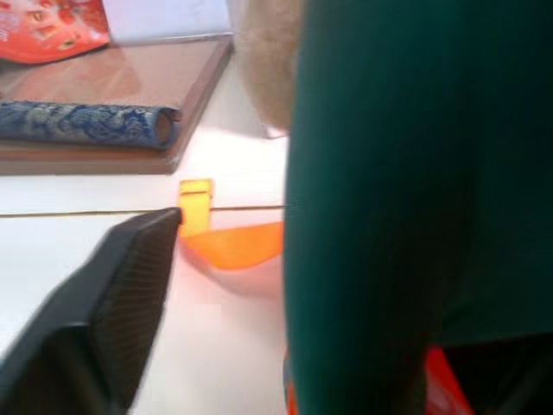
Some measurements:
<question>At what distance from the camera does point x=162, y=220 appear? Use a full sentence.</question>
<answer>In camera coordinates, point x=162, y=220 has a depth of 8.5 cm.</answer>
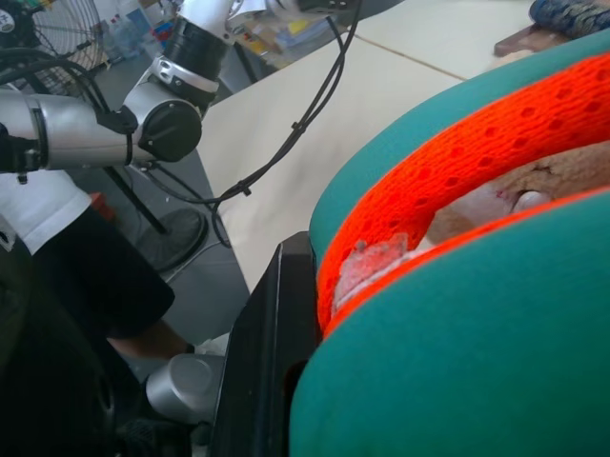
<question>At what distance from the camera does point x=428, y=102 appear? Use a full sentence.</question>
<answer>In camera coordinates, point x=428, y=102 has a depth of 7.0 cm.</answer>
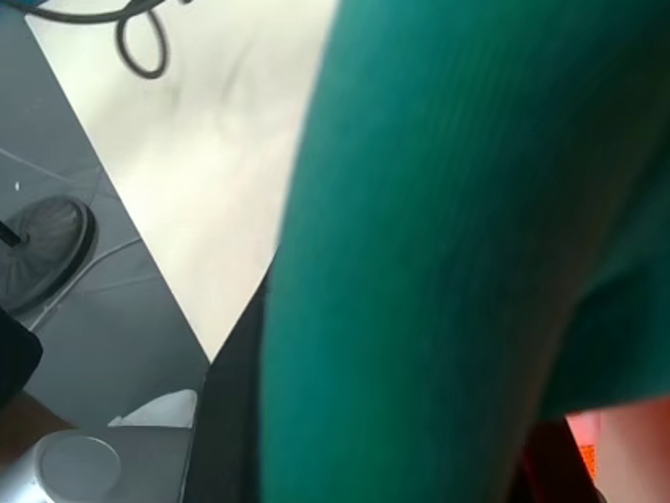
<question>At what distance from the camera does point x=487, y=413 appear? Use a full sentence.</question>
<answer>In camera coordinates, point x=487, y=413 has a depth of 5.5 cm.</answer>
